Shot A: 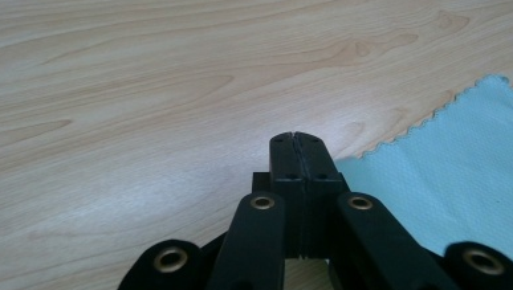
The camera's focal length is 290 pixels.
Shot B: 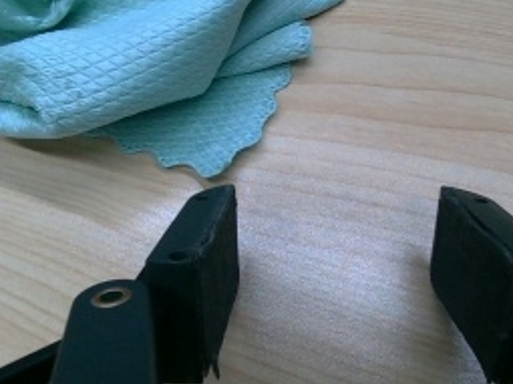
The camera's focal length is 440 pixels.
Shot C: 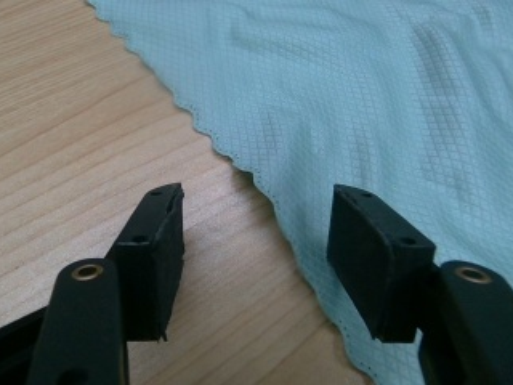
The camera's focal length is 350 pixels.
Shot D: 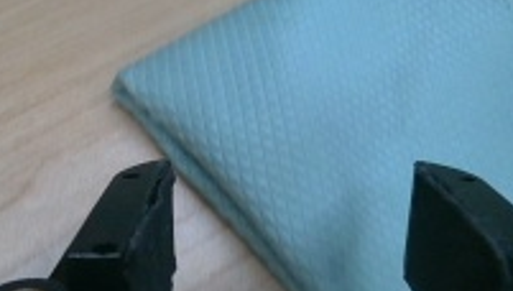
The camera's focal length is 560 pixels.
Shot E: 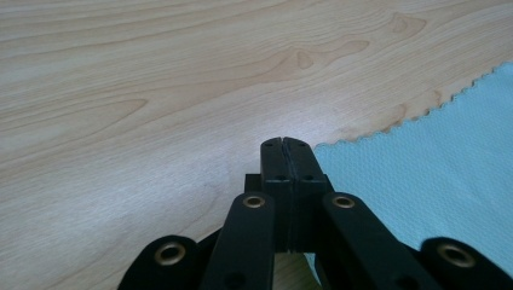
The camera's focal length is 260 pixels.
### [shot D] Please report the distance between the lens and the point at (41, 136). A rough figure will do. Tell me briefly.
5 in, roughly.

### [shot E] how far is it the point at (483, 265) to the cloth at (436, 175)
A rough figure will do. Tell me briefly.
About 5 in, straight-line.

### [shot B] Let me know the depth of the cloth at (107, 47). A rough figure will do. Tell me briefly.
I'd estimate 5 in.

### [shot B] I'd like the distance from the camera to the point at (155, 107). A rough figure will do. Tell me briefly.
Depth: 5 in.

